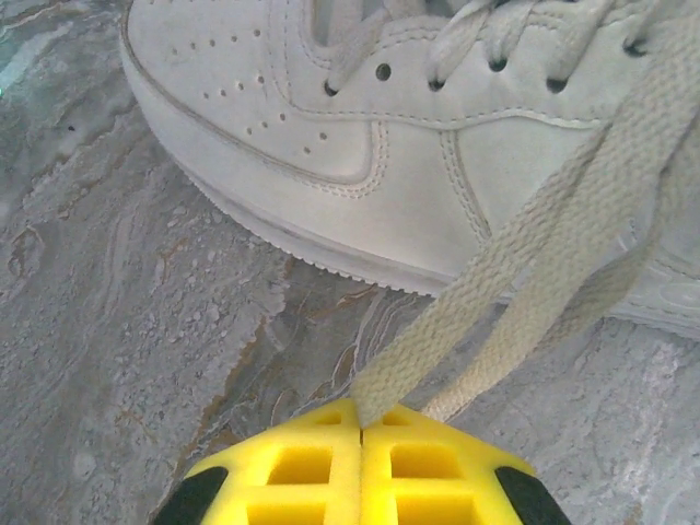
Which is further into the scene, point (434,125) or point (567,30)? Point (434,125) is more distant.
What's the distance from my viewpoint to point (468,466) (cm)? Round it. It's 6 cm away.
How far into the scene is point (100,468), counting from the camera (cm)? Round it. 17 cm from the camera.
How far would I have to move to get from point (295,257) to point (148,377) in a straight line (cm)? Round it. I get 8 cm.
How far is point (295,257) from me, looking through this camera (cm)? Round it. Close to 17 cm.
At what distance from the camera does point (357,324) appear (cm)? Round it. It's roughly 16 cm from the lens.
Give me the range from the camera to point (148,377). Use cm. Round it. Estimated at 17 cm.
